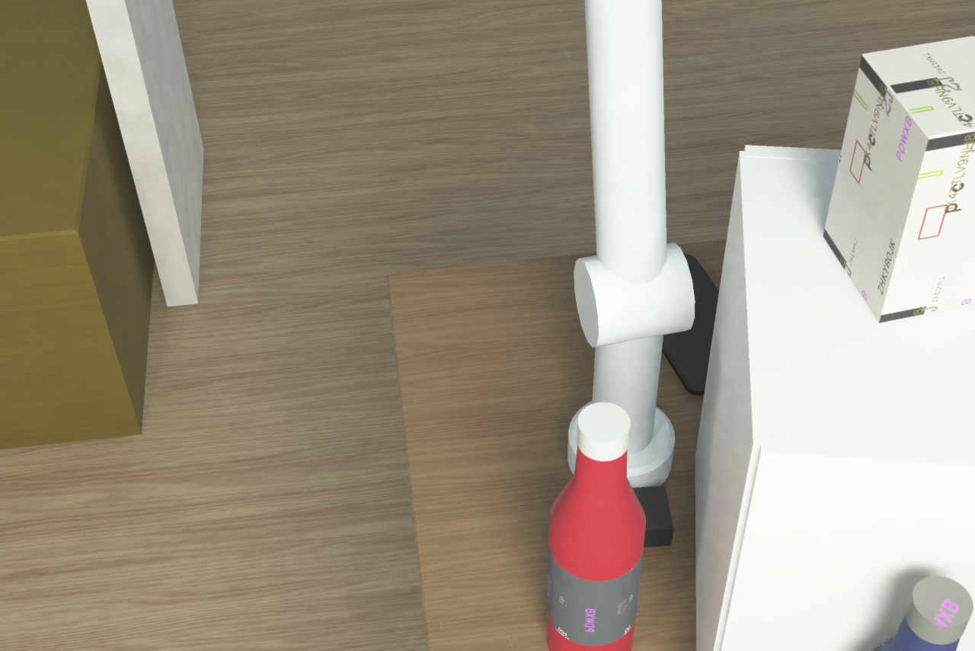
| the point at (862,566) vs the point at (493,404) farther | The point at (493,404) |
| distance camera to the bottle at (596,541) | 0.801 m |
| the point at (659,352) distance from the bottle at (596,541) | 0.180 m |
| depth separation the point at (858,242) to the point at (659,352) | 0.210 m |
| depth difference (the point at (154,334) farther than the point at (909,490)) | 1.416 m |
| the point at (493,404) distance from the point at (858,242) | 0.422 m |
